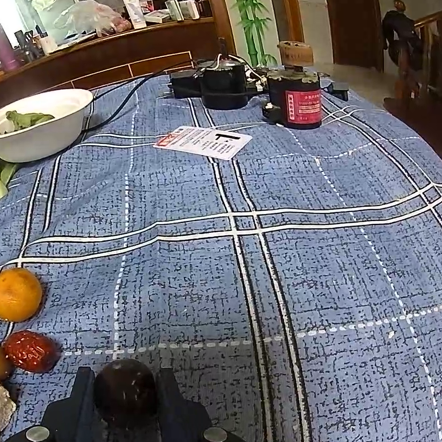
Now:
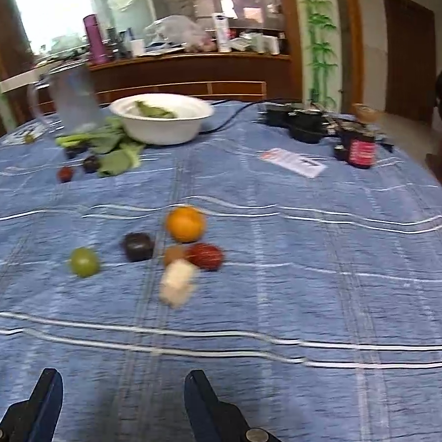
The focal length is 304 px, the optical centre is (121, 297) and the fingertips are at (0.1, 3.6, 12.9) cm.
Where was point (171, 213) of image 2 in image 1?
out of view
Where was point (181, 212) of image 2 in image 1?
out of view
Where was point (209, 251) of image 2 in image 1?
[32, 344]
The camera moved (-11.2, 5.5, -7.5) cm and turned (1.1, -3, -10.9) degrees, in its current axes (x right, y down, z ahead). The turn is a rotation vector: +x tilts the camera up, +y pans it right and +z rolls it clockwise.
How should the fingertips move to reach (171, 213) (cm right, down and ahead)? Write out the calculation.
Same point in image 1: out of view, so can't triangulate
Depth by eye: about 25.3 cm
Right of the camera: about 4.4 cm
Down from the camera: about -7.2 cm
From the fingertips = (right, down, depth) - fingertips = (4.4, -7.2, 25.3) - (0.1, 3.6, 12.9) = (4.3, -10.8, 12.4) cm
Is that point where the fingertips would close? no
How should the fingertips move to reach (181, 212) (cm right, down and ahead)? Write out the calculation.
Same point in image 1: out of view, so can't triangulate
Depth by eye: about 24.7 cm
Right of the camera: about 5.1 cm
Down from the camera: about -7.2 cm
From the fingertips = (right, down, depth) - fingertips = (5.1, -7.2, 24.7) - (0.1, 3.6, 12.9) = (5.0, -10.8, 11.8) cm
Is that point where the fingertips would close? no
